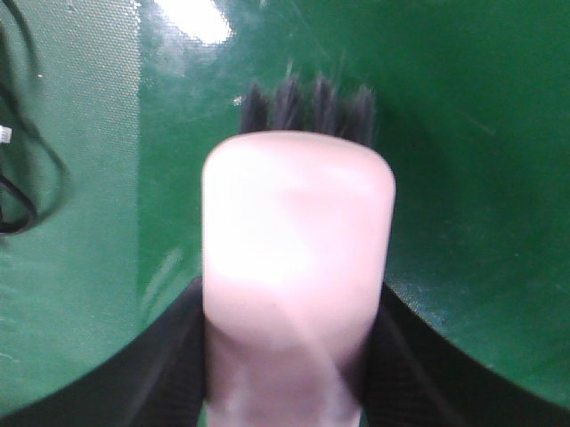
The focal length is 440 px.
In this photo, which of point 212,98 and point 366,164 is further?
point 212,98

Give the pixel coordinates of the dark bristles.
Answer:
[322, 112]

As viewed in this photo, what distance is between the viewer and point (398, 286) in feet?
0.656

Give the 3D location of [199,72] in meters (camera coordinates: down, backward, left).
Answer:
(-0.049, -0.170, 0.033)

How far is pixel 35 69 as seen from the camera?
17.7 centimetres

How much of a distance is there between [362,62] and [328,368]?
109 millimetres

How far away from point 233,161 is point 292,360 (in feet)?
0.160

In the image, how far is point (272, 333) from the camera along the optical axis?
0.335 feet

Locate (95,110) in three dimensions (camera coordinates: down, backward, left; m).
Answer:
(-0.036, -0.181, 0.077)

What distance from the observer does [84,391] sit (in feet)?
0.227

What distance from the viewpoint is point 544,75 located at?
16.2cm

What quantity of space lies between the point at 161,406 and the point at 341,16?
0.135 m

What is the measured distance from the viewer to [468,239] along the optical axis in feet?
0.615

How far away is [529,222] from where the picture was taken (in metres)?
0.183

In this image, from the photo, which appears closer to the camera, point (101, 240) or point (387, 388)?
point (387, 388)

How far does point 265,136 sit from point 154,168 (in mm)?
104

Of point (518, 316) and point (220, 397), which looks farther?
point (518, 316)

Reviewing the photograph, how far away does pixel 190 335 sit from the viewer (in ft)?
0.318
